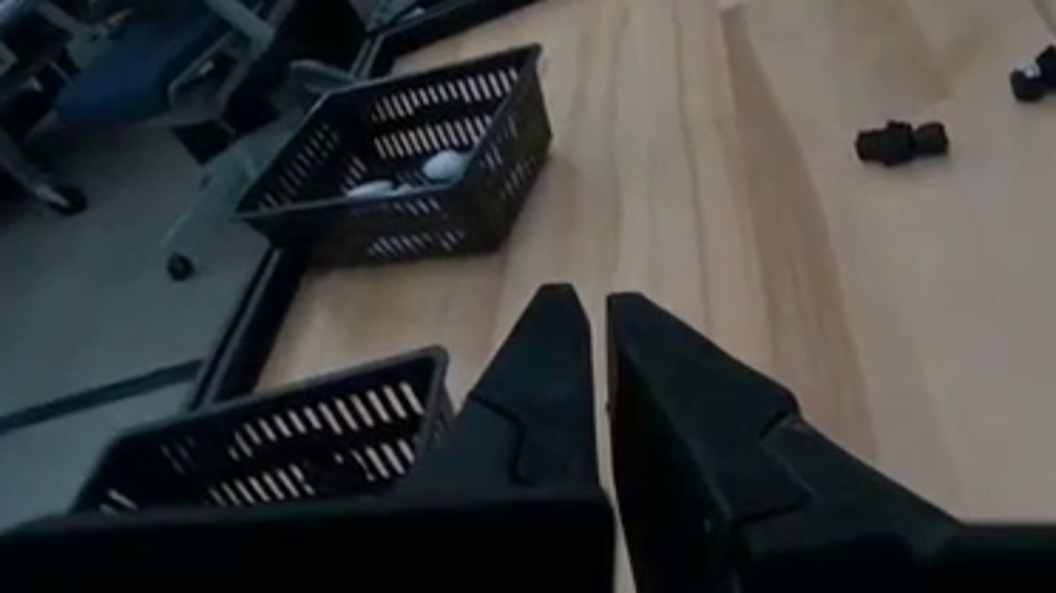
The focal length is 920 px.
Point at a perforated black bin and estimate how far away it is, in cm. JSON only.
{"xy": [469, 211], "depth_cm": 42.1}
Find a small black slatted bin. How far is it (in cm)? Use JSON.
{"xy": [310, 441], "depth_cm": 33.8}
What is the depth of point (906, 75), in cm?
40.9
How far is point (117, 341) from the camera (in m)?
2.363
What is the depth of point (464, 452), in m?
0.067
